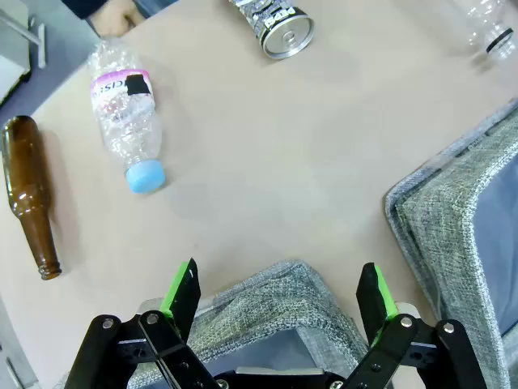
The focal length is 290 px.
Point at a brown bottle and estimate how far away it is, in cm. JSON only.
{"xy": [22, 146], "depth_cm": 21.7}
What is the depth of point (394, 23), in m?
0.23
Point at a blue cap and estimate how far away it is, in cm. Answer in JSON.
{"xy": [144, 176], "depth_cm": 21.0}
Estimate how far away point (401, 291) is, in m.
0.20
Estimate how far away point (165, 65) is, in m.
0.24
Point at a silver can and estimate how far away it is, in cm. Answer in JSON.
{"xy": [283, 27], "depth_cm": 20.6}
